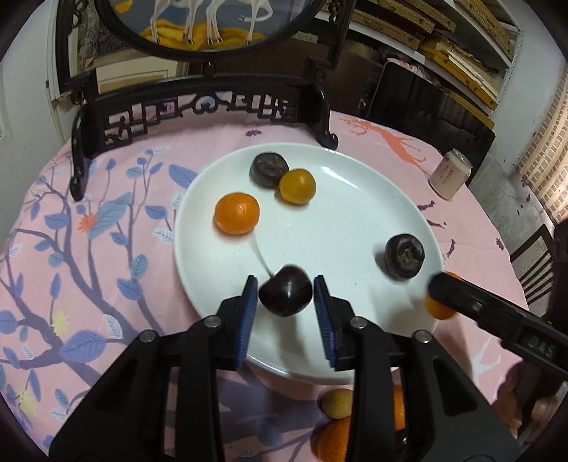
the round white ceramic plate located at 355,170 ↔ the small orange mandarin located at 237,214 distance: 171 mm
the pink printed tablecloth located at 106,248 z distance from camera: 151 mm
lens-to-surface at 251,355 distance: 104 mm
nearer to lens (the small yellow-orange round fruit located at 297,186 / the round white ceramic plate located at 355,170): The small yellow-orange round fruit
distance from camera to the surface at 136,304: 134 mm
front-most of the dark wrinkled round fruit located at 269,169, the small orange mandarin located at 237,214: The small orange mandarin
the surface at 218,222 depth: 168 mm
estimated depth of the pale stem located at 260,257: 180 mm
